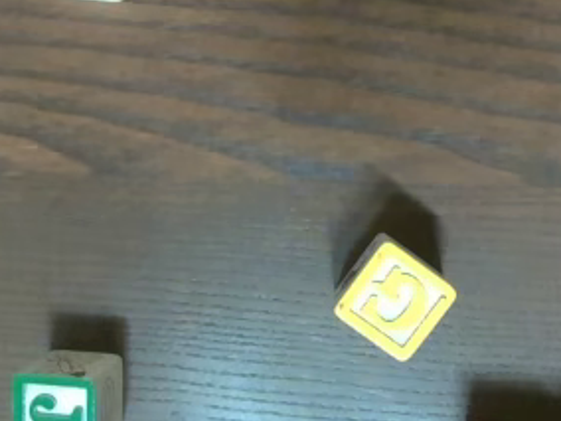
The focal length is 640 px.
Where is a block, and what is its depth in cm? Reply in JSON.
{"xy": [394, 303], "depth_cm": 21.2}
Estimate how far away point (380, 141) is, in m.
0.235
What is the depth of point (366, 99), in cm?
23.4
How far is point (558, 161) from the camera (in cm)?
23.2
